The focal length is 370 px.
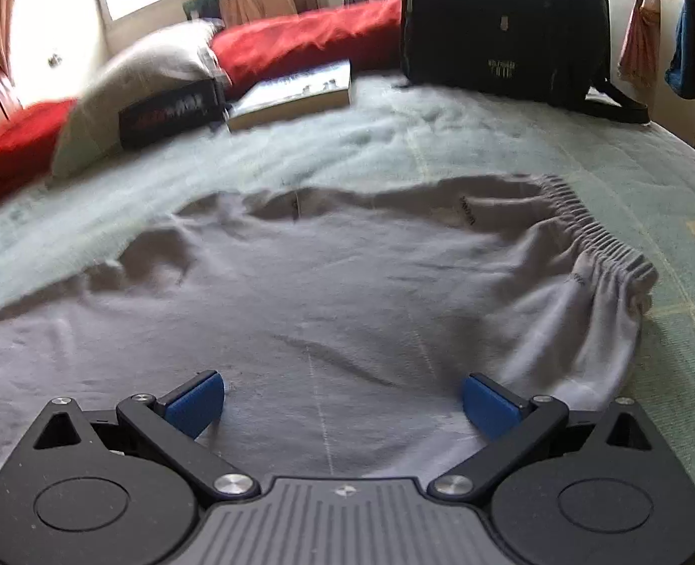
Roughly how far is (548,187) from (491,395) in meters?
0.155

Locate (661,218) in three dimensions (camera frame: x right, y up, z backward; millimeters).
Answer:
(247, 52, -214)

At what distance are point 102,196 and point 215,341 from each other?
370mm

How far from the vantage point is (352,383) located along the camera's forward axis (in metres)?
0.151

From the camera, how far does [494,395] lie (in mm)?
107

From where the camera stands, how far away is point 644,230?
20.8 cm

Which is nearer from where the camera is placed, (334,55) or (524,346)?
(524,346)

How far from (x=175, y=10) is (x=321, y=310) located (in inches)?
101.97

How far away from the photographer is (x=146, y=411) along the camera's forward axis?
0.078m

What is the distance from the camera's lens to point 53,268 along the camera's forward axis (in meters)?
0.278

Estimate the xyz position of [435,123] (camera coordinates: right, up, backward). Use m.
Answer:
(0.097, 0.175, -0.380)

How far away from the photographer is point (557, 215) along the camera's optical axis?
192 mm

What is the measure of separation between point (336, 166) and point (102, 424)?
0.277m

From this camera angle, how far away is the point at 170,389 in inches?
6.22

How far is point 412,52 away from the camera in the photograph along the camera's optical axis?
54.0 centimetres

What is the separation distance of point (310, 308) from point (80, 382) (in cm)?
13.9

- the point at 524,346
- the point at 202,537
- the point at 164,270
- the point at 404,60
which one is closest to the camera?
the point at 202,537

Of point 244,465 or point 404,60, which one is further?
point 404,60

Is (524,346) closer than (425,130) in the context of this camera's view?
Yes

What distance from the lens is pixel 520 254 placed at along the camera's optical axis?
0.188 metres

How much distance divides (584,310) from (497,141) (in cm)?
23.5

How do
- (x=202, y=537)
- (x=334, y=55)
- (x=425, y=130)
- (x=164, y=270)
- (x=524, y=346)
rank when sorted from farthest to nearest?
(x=334, y=55) → (x=425, y=130) → (x=164, y=270) → (x=524, y=346) → (x=202, y=537)

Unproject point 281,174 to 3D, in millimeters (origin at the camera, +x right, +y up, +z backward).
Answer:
(-57, 94, -315)
